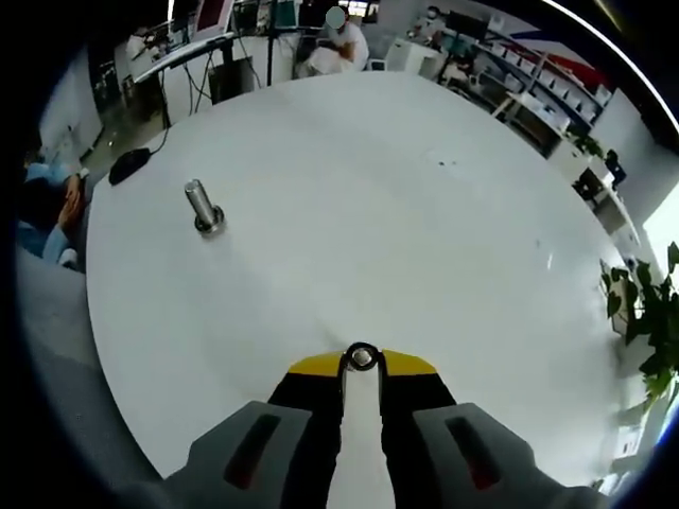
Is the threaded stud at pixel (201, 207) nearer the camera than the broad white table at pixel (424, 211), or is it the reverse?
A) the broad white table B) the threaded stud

B

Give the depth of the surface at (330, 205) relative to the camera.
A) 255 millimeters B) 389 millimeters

A

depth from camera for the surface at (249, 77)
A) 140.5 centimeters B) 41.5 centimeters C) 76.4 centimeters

A

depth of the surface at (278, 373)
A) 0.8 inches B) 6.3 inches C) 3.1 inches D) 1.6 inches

B

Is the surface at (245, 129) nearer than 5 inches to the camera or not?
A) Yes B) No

B

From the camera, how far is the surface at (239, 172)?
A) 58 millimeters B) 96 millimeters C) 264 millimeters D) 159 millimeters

C

